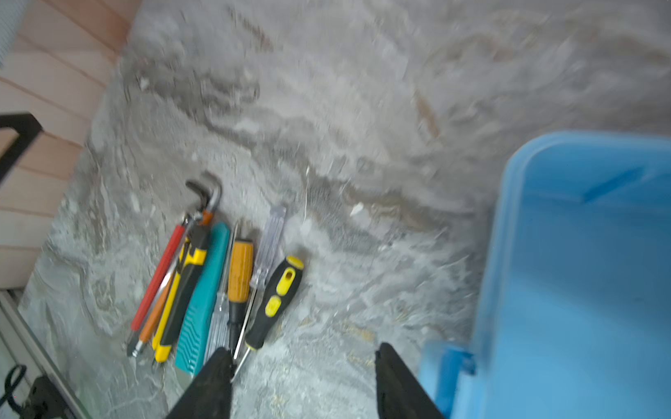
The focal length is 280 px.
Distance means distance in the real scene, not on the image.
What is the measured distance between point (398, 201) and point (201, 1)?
0.400 m

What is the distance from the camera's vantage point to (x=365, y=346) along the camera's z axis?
22.7 centimetres

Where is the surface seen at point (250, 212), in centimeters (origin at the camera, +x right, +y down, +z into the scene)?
(-9.3, 0.3, 28.5)

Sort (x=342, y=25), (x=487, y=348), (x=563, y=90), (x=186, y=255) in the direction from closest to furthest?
1. (x=487, y=348)
2. (x=563, y=90)
3. (x=186, y=255)
4. (x=342, y=25)

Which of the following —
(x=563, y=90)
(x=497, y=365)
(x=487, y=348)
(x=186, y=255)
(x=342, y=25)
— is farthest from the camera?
(x=342, y=25)

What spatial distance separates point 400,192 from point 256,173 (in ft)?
0.495

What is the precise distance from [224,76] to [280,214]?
0.194 m

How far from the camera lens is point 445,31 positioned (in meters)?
0.256

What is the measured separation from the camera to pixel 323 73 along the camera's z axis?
28.8 centimetres

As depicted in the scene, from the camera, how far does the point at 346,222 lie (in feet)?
0.824

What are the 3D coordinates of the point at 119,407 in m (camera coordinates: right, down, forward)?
(-0.249, 0.215, 0.288)

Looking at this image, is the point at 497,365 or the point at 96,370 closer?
the point at 497,365

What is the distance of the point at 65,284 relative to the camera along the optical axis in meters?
0.359

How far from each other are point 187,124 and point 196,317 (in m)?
0.227

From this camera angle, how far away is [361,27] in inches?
11.17

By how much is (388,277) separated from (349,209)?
0.208 feet

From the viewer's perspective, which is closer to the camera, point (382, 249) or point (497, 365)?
point (497, 365)

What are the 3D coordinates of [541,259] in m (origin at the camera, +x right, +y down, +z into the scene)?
(0.132, 0.030, 0.200)

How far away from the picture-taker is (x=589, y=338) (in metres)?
0.188

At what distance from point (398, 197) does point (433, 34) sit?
0.470ft

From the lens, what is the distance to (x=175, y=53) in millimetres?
373

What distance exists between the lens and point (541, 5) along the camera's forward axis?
237 millimetres

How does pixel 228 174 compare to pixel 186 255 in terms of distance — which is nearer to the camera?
pixel 186 255
